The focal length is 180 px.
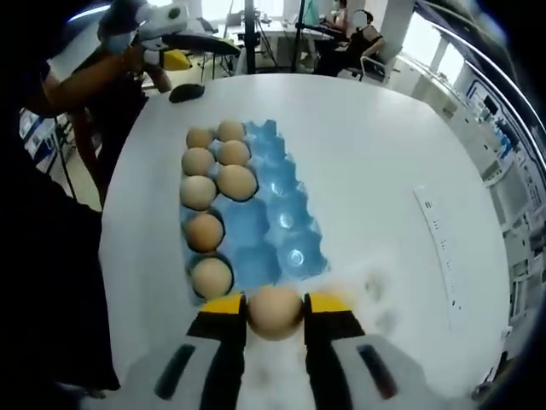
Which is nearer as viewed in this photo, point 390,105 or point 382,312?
point 382,312

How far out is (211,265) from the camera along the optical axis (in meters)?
0.152

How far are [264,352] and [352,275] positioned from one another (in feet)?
0.388

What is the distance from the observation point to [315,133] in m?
0.303

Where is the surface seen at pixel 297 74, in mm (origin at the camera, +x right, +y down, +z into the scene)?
(66, -419, 436)

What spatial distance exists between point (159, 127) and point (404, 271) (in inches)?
20.84

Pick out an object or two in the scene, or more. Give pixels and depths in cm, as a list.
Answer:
- white tray [367,286]: 16.4 cm
- tan egg [274,311]: 8.9 cm
- blue egg tray [271,218]: 19.0 cm

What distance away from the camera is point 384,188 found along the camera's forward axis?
0.261 metres

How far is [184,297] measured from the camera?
0.572 feet

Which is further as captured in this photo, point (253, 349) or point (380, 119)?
point (380, 119)

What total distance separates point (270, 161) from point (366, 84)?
0.561 m

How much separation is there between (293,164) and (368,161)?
161 mm

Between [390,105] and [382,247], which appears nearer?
[382,247]

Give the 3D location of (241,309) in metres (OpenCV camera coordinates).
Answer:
(-0.020, 0.058, 0.092)

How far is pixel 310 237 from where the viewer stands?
0.188m

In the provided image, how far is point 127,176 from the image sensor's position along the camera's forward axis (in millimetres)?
244

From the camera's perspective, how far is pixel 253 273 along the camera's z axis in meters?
0.170

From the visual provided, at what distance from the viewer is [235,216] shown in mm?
190
